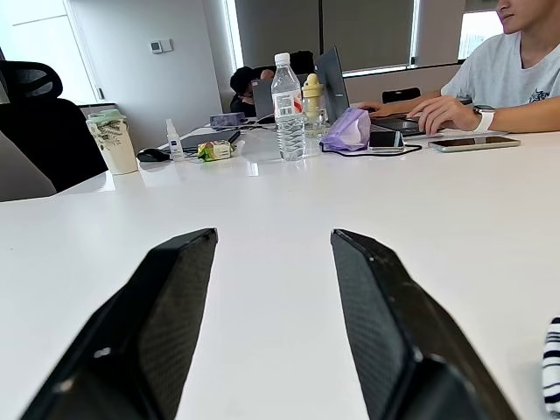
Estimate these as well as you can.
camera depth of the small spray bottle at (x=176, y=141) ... 30.1in
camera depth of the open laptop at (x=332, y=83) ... 31.2in
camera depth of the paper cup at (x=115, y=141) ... 26.0in
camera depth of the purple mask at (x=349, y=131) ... 25.8in
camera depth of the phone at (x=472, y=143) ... 23.2in
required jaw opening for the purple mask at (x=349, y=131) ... 4.2in
